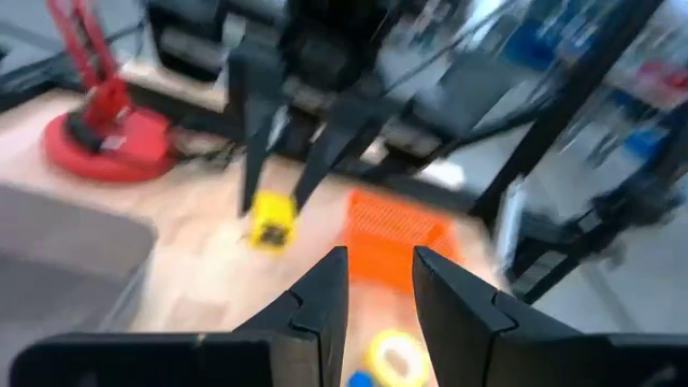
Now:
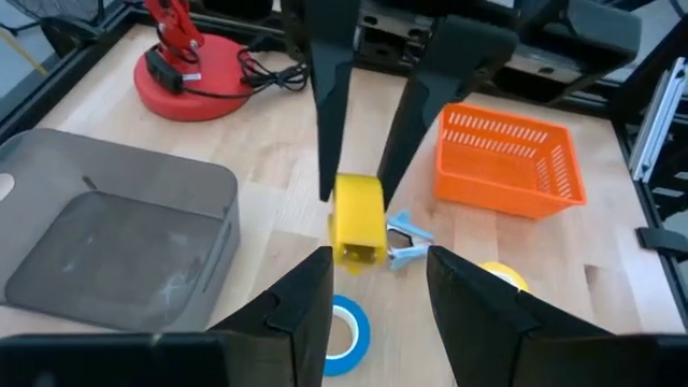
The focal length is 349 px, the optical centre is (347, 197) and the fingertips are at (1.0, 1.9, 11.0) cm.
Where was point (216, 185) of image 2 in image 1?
[130, 241]
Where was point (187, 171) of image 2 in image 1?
[97, 224]
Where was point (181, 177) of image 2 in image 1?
[90, 229]
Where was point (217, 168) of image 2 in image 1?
[134, 223]
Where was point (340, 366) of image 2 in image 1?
out of view
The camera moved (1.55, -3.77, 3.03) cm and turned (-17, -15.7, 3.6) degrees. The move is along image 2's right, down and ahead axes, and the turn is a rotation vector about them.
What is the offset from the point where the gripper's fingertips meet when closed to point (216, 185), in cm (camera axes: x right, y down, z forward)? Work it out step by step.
Same point in image 1: (130, 241)
Lens distortion: small
Without the rotation = (130, 241) rotated by (17, 15.7, -3.6) degrees = (246, 146)
Disparity in y = 146 - 185 = -39 px
Pixels from centre = 146 - 197 = -51 px
Depth = (focal length * move down - pixels from centre * move ahead) / disparity = (349 * (-3.77) - (-51) * 3.03) / (-39) = (-1315.73 - (-154.53)) / (-39) = -1161.2 / (-39) = 29.8 cm
Right of the camera = (x - centre x) * depth / focal length = (216 - 347) * 29.8 / 349 = -11.2 cm
Down from the camera = (y - centre y) * depth / focal length = (185 - 197) * 29.8 / 349 = -1.0 cm
Offset = (right, down, depth) - fingertips = (-11.2, -1.0, 29.8) - (1.0, 1.9, 11.0) = (-12.2, -2.9, 18.8) cm
Between the fingers? no
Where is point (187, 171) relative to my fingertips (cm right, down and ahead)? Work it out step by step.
Same point in image 1: (97, 224)
Lens distortion: small
Without the rotation = (97, 224) rotated by (17, 15.7, -3.6) degrees = (217, 133)
Disparity in y = 133 - 171 = -38 px
Pixels from centre = 133 - 197 = -64 px
Depth = (focal length * move down - pixels from centre * move ahead) / disparity = (349 * (-3.77) - (-64) * 3.03) / (-38) = (-1315.73 - (-193.92)) / (-38) = -1121.81 / (-38) = 29.5 cm
Right of the camera = (x - centre x) * depth / focal length = (187 - 347) * 29.5 / 349 = -13.5 cm
Down from the camera = (y - centre y) * depth / focal length = (171 - 197) * 29.5 / 349 = -2.2 cm
Offset = (right, down, depth) - fingertips = (-13.5, -2.2, 29.5) - (1.0, 1.9, 11.0) = (-14.5, -4.1, 18.5) cm
Between the fingers? no
